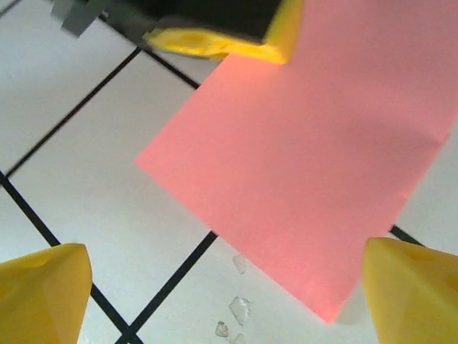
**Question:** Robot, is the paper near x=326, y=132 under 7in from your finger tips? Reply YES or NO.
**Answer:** YES

